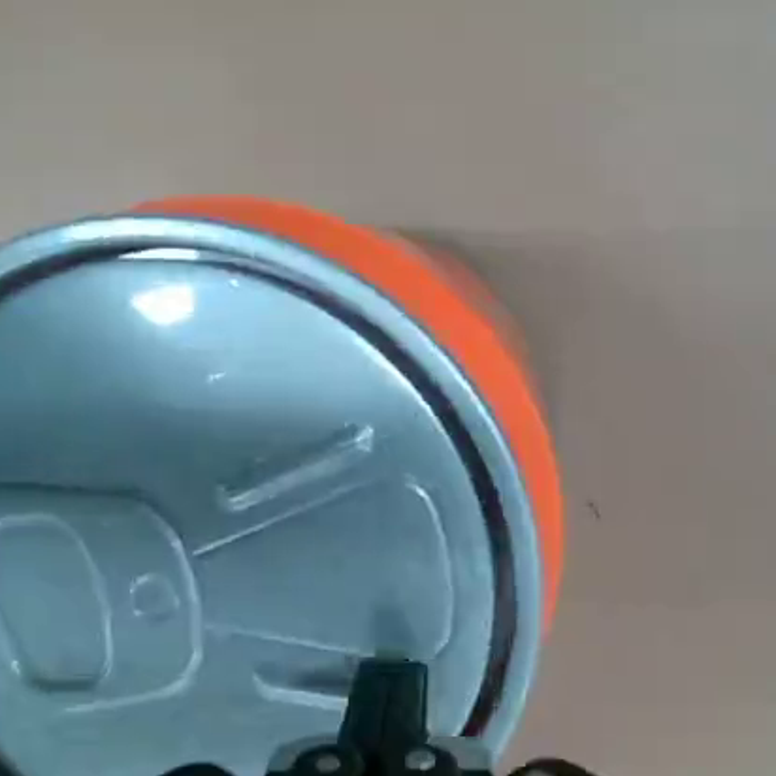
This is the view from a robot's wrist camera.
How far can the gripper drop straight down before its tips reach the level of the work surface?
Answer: Approx. 8.3 in
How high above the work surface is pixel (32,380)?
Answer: Approx. 8.1 in
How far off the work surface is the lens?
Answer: Approx. 13.8 in
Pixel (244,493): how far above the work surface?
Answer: Approx. 8.1 in
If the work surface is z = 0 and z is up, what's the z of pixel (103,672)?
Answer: Approx. 8.0 in
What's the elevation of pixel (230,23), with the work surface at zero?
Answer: Approx. 0.0 in
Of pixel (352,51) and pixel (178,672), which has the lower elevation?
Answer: Pixel (352,51)
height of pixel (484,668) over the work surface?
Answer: Approx. 8.0 in
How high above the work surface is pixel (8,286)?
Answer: Approx. 8.1 in
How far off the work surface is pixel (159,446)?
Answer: Approx. 8.1 in
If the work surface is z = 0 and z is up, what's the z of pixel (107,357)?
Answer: Approx. 8.1 in
